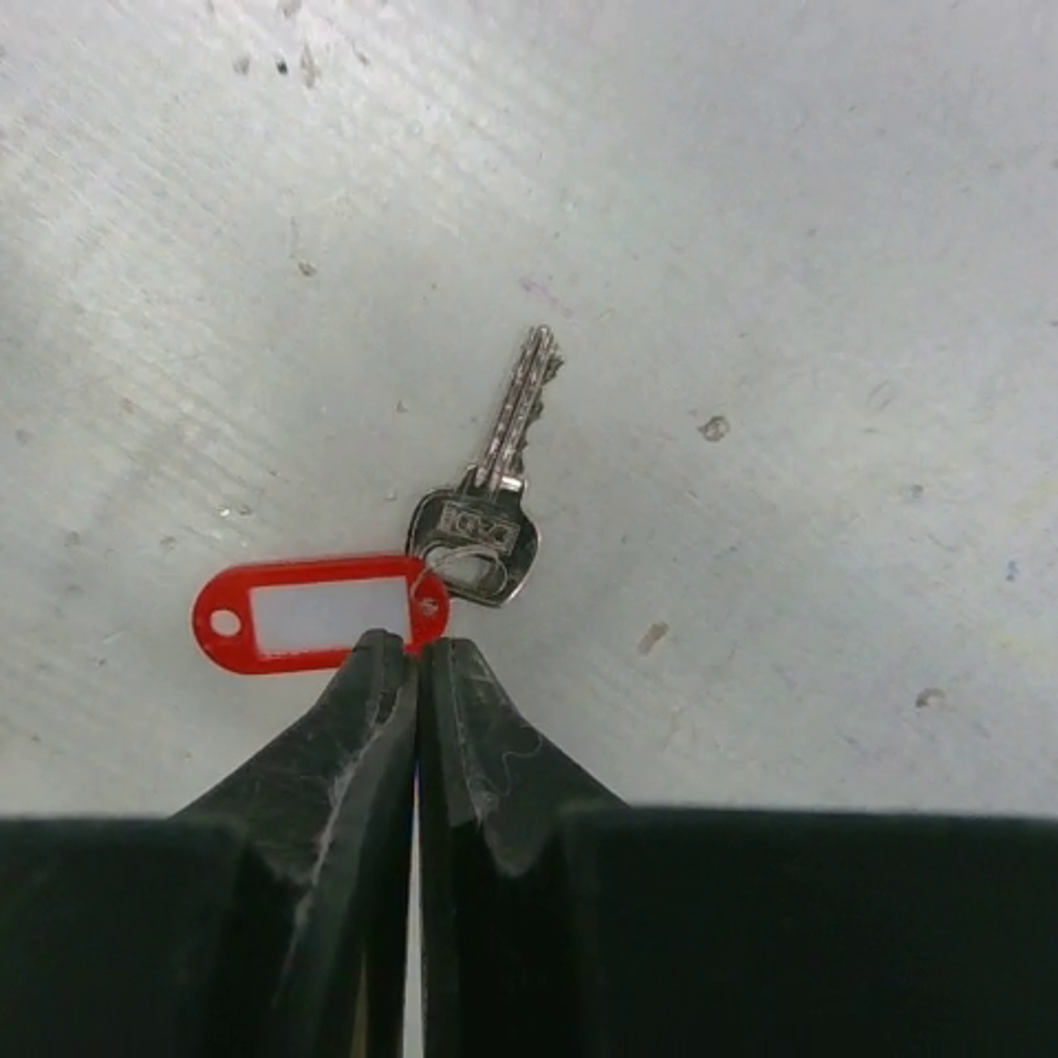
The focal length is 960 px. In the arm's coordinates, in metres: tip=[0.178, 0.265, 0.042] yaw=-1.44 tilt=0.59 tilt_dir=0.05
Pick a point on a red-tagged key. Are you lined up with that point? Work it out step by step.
Red-tagged key: at (281, 611)
Where the gripper would land: (406, 567)
Offset right in the picture: about -0.024 m
Offset up in the picture: about -0.009 m
Picture right, in the arm's axes = (cos(yaw), sin(yaw)) = (cos(-1.44), sin(-1.44)) = (0.130, -0.991)
Picture up, in the arm's axes = (-sin(yaw), cos(yaw)) = (0.991, 0.130)
Move = offset right * picture right + offset up * picture up = -0.024 * (0.130, -0.991) + (-0.009) * (0.991, 0.130) = (-0.012, 0.023) m
Target = tip + move = (0.178, 0.265) + (-0.012, 0.023) = (0.166, 0.288) m
Distance to move = sqrt((-0.012)^2 + 0.023^2) = 0.026 m
Lined up (within 0.02 m)? 0.026 >= 0.02, so no
